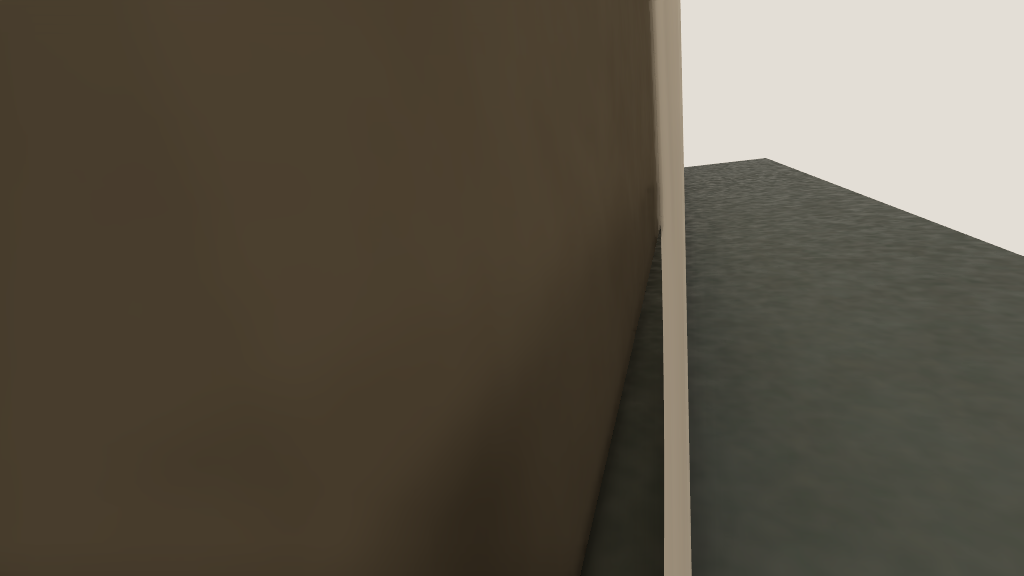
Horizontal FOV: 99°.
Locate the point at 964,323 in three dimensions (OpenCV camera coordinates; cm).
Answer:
(95.7, 7.5, 92.2)

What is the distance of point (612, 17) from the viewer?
0.831 metres

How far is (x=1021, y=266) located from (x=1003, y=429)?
87.6cm

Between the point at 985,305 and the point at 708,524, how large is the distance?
3.168 ft

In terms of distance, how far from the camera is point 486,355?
282mm

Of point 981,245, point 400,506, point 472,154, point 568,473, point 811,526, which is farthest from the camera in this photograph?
point 981,245

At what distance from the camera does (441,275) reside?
0.232 meters

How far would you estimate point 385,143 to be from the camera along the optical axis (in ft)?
0.626

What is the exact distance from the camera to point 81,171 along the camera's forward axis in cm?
9.4

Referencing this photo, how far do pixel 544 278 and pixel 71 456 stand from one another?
0.335m

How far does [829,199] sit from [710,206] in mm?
580

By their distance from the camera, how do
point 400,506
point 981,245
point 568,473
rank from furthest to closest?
point 981,245 > point 568,473 > point 400,506

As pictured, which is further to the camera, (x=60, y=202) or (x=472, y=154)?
(x=472, y=154)

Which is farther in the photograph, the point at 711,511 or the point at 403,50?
the point at 711,511

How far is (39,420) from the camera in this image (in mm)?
87

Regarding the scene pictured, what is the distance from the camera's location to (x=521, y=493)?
1.101 feet

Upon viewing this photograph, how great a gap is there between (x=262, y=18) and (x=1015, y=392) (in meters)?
1.077

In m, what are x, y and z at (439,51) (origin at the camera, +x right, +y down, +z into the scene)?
(-0.039, -0.127, 0.235)

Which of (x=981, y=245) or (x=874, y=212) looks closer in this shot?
(x=981, y=245)

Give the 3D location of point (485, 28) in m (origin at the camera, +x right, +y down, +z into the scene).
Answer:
(-0.018, -0.173, 0.291)

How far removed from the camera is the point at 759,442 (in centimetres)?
67.1

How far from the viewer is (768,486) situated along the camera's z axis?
1.935 ft

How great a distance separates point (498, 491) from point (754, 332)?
920 mm
